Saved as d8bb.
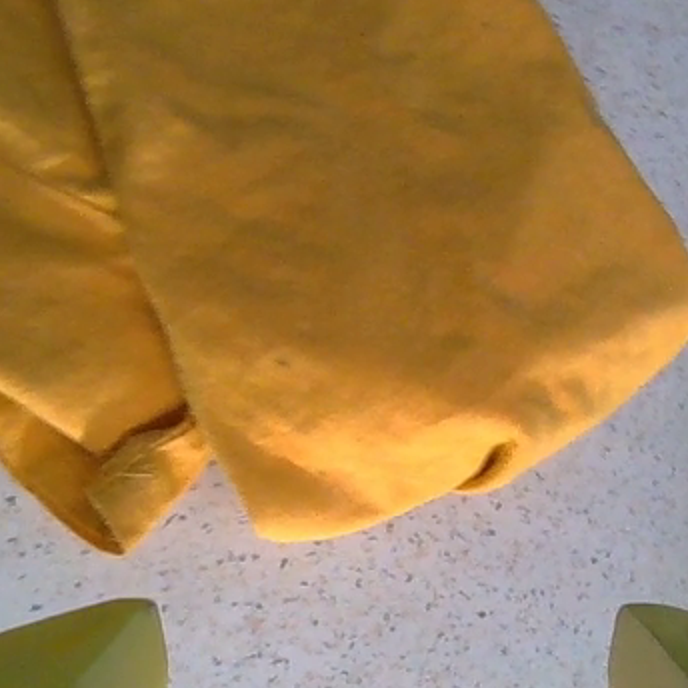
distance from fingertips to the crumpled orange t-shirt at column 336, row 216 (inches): 6.4
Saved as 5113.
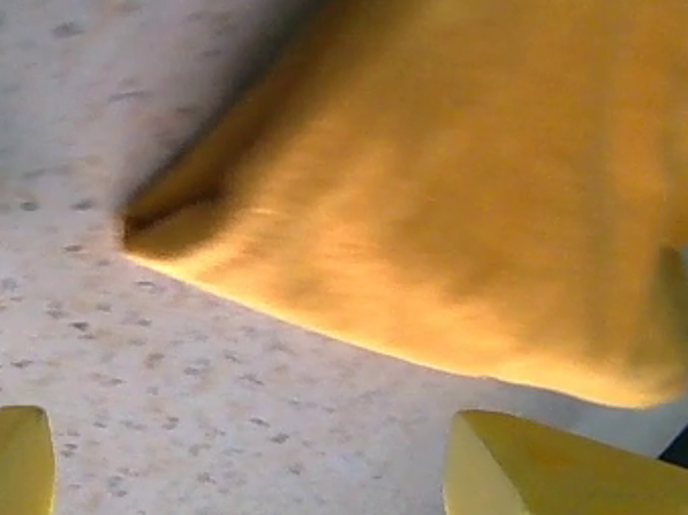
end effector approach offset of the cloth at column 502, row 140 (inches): 2.3
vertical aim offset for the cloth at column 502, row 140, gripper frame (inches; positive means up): 0.5
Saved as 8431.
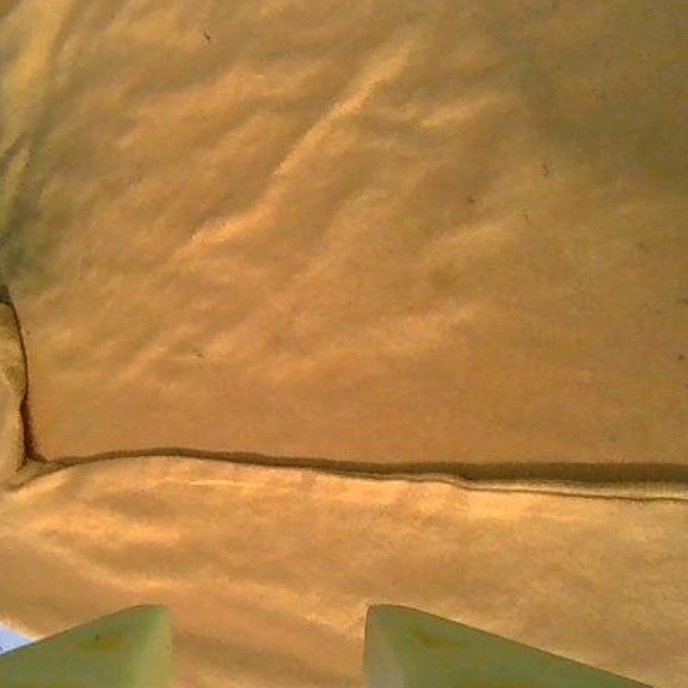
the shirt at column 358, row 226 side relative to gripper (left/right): right
